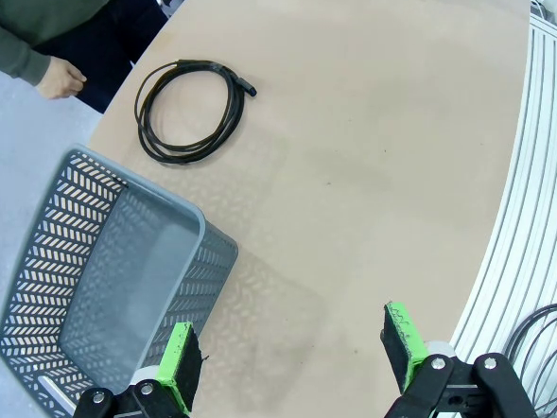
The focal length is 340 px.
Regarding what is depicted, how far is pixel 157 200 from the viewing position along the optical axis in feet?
1.481

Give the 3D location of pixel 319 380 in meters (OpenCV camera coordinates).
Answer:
(0.046, 0.195, 0.354)

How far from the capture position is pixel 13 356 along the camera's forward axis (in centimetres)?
33.4

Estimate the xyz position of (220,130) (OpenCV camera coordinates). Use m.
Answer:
(-0.076, -0.102, 0.438)

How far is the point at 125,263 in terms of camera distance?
1.448 ft

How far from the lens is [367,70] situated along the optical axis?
44.6 centimetres

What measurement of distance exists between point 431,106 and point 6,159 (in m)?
2.069

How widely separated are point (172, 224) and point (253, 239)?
0.122m

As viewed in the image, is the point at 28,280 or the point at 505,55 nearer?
the point at 28,280

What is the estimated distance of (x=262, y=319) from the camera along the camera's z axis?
0.378 m

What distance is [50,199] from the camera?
0.362m

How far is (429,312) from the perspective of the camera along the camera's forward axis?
35.9 cm

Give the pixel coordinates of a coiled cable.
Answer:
[212,66]

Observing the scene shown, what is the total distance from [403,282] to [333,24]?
39.0 cm

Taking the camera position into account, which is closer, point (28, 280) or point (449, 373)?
point (449, 373)

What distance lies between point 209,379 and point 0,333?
0.983 ft

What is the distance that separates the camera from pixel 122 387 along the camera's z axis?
0.399 metres
